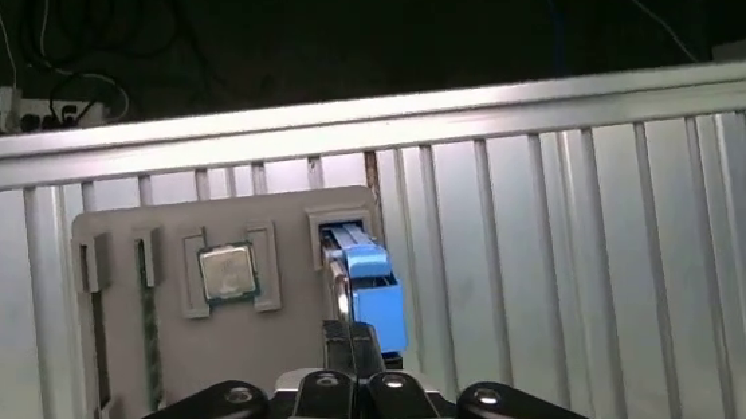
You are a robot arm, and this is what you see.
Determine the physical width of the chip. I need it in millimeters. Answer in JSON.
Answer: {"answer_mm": 34}
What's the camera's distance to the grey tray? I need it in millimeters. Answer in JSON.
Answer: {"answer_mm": 357}
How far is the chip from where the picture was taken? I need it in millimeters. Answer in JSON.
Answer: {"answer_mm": 350}
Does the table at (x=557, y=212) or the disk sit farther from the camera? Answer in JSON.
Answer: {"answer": "table"}
